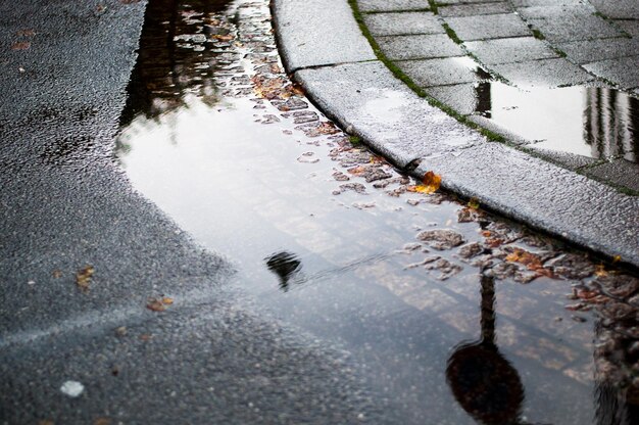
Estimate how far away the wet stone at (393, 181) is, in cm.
366.6
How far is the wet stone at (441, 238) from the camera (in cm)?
318.0
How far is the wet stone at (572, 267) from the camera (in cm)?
294.5
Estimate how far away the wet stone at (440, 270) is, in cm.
297.7
